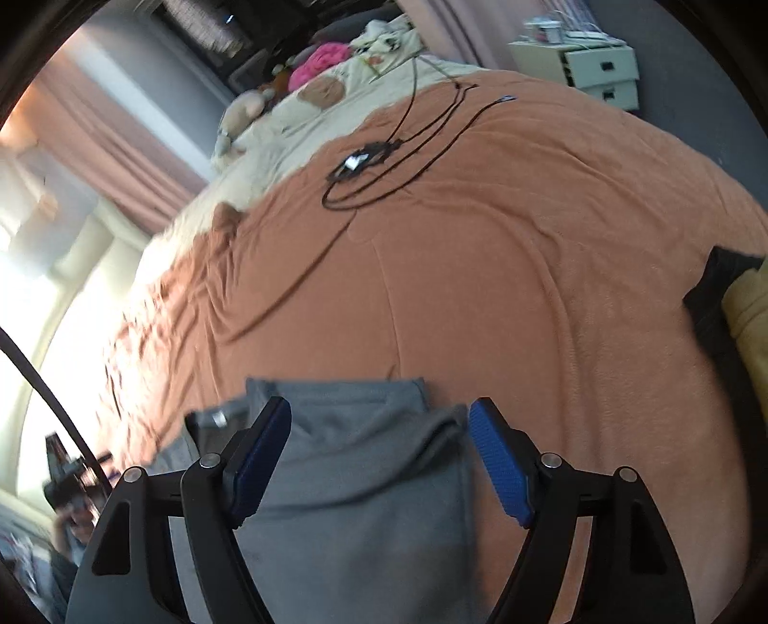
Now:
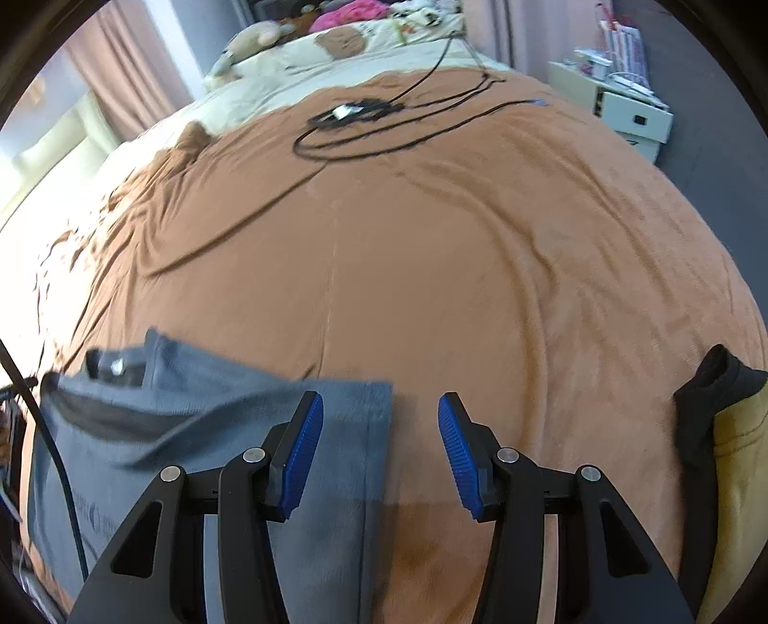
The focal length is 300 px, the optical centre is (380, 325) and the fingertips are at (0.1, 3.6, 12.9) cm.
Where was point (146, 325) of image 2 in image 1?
[240, 378]
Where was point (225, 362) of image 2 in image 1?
[325, 384]
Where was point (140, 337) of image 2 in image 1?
[237, 389]
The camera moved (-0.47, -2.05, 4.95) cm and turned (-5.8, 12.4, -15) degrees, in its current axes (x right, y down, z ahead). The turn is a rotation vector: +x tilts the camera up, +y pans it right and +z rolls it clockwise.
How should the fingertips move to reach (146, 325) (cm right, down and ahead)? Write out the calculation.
Match in image 1: (240, 378)
Lens distortion: too large to triangulate
Depth ≈ 23.1 cm
Right of the camera ≈ -23.4 cm
Down from the camera ≈ 0.0 cm
From the fingertips = (right, down, depth) − fingertips = (-23.4, 0.0, 23.1) − (0.1, 3.6, 12.9) = (-23.5, -3.6, 10.2) cm
Between the fingers? no
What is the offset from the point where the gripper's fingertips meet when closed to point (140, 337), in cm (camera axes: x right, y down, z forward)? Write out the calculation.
Match in image 1: (237, 389)
Lens distortion: significant, but it mostly cancels in the depth
With the camera's turn undone = (237, 389) rotated by (5.8, -12.4, 15) degrees = (139, 312)
Shift in y = 312 − 337 = -25 px
Pixels from centre = 312 − 325 = -13 px
Depth = (focal length × move down − pixels from centre × move ahead) ÷ shift = (300 × (-2.05) − (-13) × 4.95) ÷ (-25) = (-615 − (-64.35)) ÷ (-25) = -550.65 ÷ (-25) = 22.0 cm
Right of the camera ≈ -23.3 cm
Down from the camera ≈ 1.2 cm
From the fingertips = (right, down, depth) − fingertips = (-23.3, 1.2, 22.0) − (0.1, 3.6, 12.9) = (-23.4, -2.4, 9.1) cm
Between the fingers? no
